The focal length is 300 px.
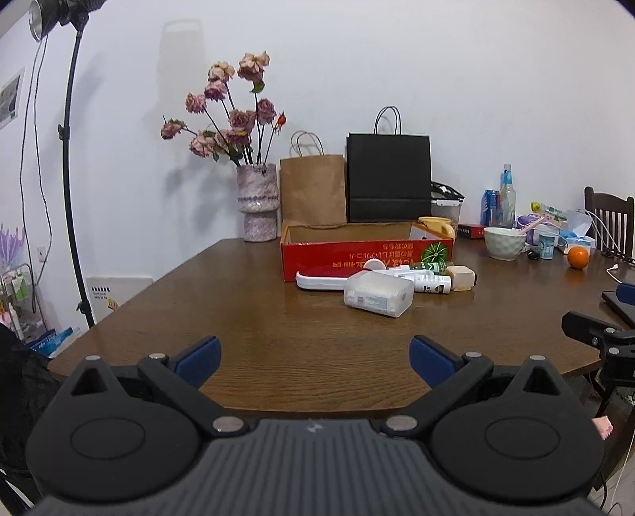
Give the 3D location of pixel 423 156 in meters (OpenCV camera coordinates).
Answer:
(0.326, -0.328, 0.817)

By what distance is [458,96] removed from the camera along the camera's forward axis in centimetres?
84.8

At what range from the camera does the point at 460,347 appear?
0.303m

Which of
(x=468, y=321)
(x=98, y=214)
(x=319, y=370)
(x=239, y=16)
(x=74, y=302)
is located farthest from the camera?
(x=74, y=302)

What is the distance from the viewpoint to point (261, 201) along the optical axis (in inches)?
34.35

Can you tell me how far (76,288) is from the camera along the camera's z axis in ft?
3.708

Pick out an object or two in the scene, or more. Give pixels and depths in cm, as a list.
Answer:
- beige cube charger (460, 276): 45.8 cm
- red cardboard box (357, 256): 53.3 cm
- black bag (389, 178): 84.5 cm
- translucent plastic case (377, 295): 39.1 cm
- brown paper bag (313, 190): 91.0 cm
- flower vase (258, 202): 87.0 cm

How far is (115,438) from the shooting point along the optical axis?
1.76 inches

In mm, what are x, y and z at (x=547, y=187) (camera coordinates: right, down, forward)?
(945, -315, 907)

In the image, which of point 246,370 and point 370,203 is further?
point 370,203

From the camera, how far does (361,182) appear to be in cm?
85.6

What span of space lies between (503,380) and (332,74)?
103.9 cm

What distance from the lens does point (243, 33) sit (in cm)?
81.8

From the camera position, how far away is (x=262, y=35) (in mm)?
820

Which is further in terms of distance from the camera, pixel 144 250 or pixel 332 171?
pixel 144 250

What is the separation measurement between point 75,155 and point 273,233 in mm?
1052

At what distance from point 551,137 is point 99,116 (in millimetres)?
1917

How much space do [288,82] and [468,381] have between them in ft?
3.424
